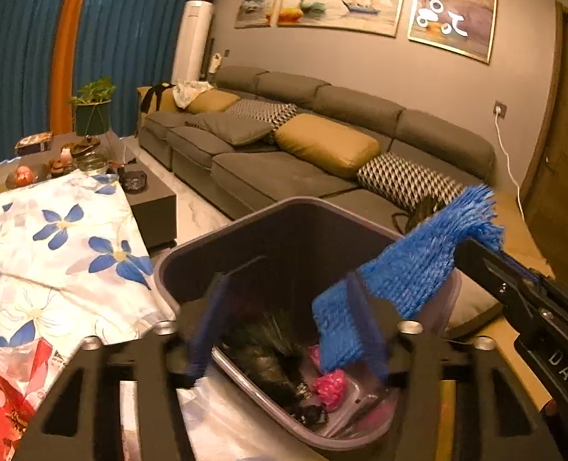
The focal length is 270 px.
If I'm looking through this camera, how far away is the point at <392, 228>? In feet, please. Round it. The point at <392, 228> sits about 3 ft away.
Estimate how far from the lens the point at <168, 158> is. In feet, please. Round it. It's roughly 6 ft from the lens.
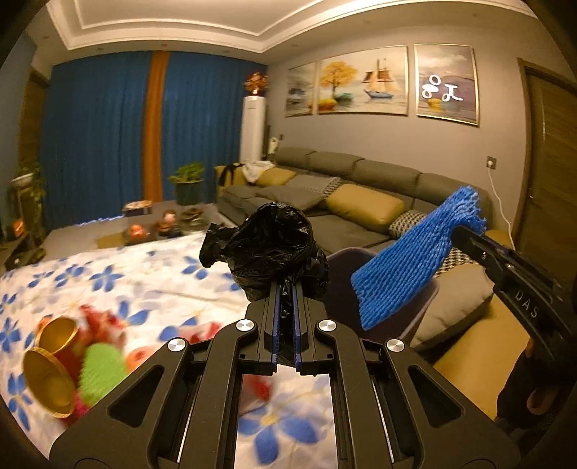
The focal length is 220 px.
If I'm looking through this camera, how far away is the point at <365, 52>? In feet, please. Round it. The point at <365, 52> sits about 6 ft away.
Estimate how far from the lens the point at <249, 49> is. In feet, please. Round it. It's roughly 8 ft from the lens.
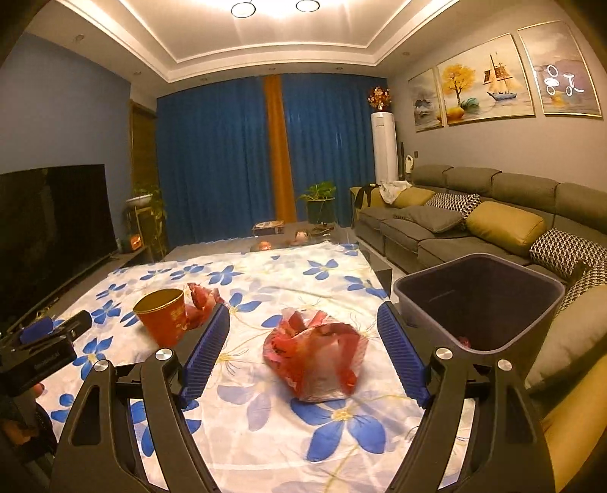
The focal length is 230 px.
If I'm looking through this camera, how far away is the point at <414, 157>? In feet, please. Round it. The point at <414, 157> sits about 9 ft away.
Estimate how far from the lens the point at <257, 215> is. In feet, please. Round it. It's roughly 11 ft from the lens.
